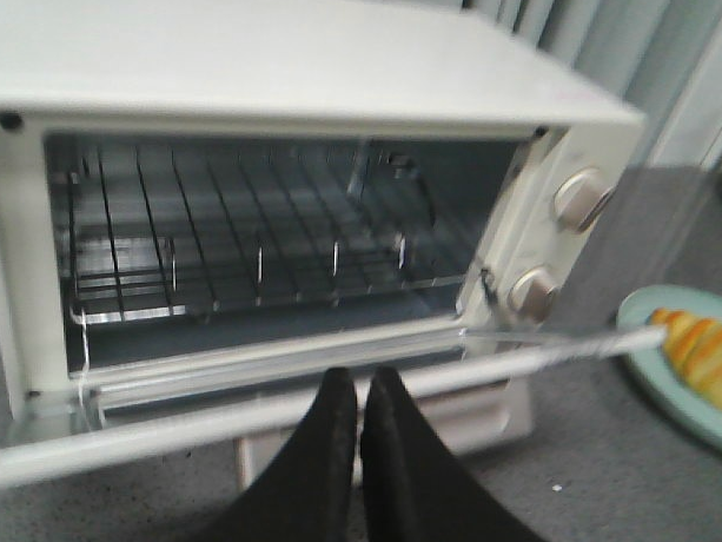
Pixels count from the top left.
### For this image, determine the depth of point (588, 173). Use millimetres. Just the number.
358

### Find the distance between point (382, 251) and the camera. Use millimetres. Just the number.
506

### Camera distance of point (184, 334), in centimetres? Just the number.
37.1

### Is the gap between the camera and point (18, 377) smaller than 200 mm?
no

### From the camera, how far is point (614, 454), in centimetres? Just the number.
41.5

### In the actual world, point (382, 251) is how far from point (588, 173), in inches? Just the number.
7.8

